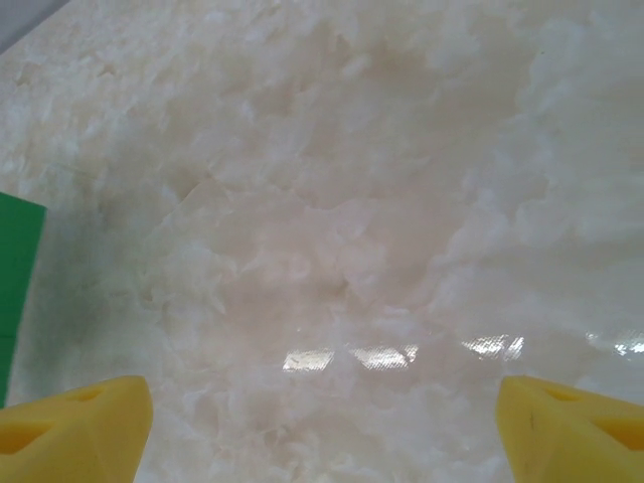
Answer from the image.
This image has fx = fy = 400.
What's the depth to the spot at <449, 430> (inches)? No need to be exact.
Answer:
Maybe 7 in.
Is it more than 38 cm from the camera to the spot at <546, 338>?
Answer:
no
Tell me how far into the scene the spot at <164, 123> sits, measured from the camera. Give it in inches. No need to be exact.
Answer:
Maybe 12 in.
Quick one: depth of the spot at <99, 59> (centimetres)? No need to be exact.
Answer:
Its depth is about 36 cm.
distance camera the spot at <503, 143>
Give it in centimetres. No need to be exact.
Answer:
The camera is 19 cm from the spot at <503, 143>.
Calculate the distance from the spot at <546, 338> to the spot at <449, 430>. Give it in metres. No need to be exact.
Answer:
Just about 0.06 m.
